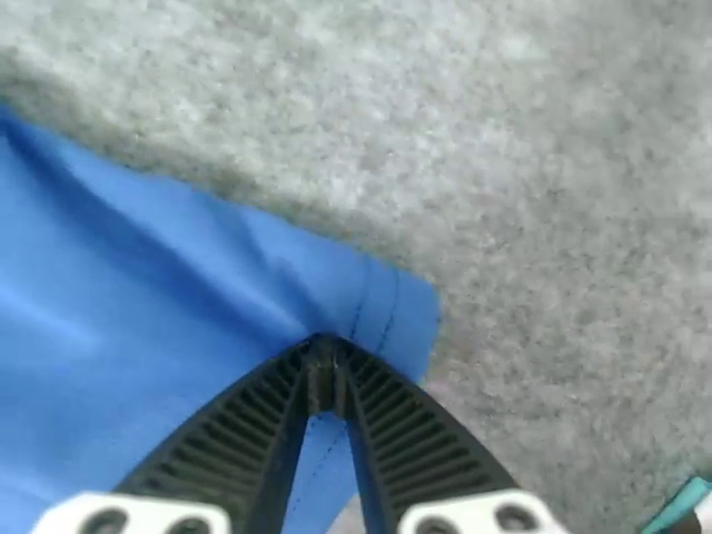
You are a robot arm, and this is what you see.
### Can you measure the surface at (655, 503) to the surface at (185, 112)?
around 17 cm

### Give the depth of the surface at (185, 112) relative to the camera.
around 11 cm

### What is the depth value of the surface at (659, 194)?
around 13 cm

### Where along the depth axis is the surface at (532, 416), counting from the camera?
around 14 cm

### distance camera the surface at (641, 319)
around 14 cm

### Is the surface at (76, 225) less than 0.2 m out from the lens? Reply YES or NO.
YES

